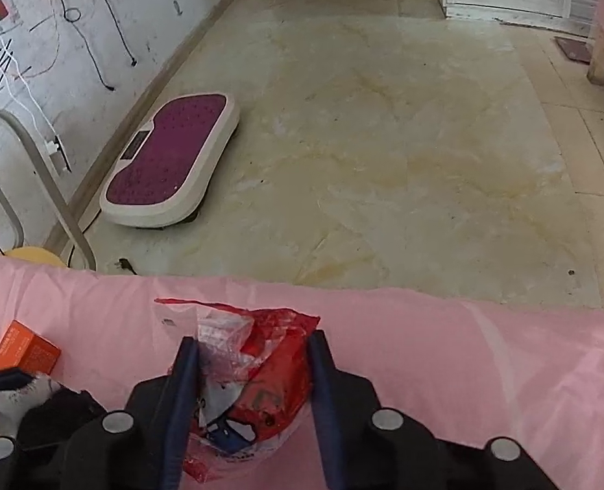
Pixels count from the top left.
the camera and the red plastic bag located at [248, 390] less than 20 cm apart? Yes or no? Yes
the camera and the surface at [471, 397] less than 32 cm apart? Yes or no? Yes
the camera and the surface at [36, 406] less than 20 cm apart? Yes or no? Yes
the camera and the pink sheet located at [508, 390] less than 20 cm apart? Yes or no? Yes
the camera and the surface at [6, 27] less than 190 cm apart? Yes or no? Yes
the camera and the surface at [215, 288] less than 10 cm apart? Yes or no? No
